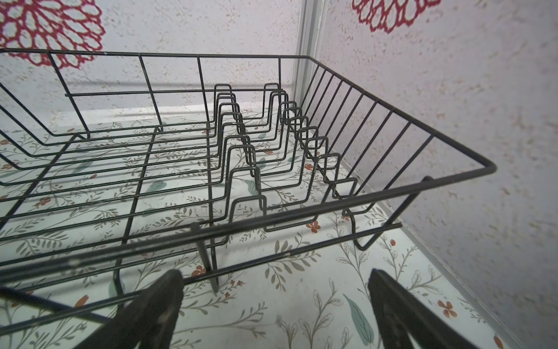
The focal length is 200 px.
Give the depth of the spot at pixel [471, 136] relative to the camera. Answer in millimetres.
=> Its depth is about 212 millimetres.
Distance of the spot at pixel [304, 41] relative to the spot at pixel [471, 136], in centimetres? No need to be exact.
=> ~36 centimetres
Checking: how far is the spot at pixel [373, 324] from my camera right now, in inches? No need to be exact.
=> Somewhere near 6 inches.
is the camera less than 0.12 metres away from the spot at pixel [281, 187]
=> No.
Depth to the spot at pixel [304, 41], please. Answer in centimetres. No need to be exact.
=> Maybe 44 centimetres.
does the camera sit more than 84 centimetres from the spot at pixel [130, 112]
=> No.
